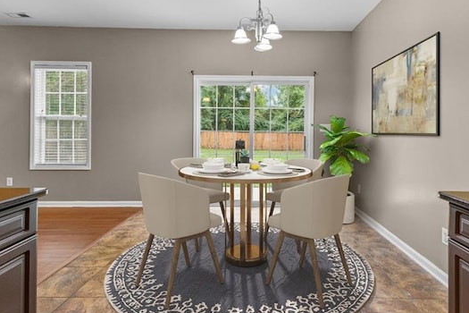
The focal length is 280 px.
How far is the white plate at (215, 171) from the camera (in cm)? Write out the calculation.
Edge pixels: (197, 171), (230, 170)
Actual size ≈ 26.8 cm
Size in the image = √((230 − 197)² + (171 − 170)²) = 33 px
Distance = focal length × actual size ÷ size in the image = 280 × 26.8 ÷ 33 = 227.4 cm
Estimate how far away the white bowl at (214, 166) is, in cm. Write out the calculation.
Edge pixels: (202, 166), (224, 166)
Actual size ≈ 18.2 cm
Size in the image = 224 − 202 = 22 px
Distance = focal length × actual size ÷ size in the image = 280 × 18.2 ÷ 22 = 231.6 cm
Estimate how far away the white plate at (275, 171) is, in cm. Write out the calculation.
Edge pixels: (261, 171), (292, 170)
Actual size ≈ 25.1 cm
Size in the image = √((292 − 261)² + (171 − 170)²) = 31 px
Distance = focal length × actual size ÷ size in the image = 280 × 25.1 ÷ 31 = 226.7 cm
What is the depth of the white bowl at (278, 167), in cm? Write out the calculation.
Edge pixels: (264, 168), (288, 167)
Actual size ≈ 19.5 cm
Size in the image = √((288 − 264)² + (168 − 167)²) = 24 px
Distance = focal length × actual size ÷ size in the image = 280 × 19.5 ÷ 24 = 227.5 cm
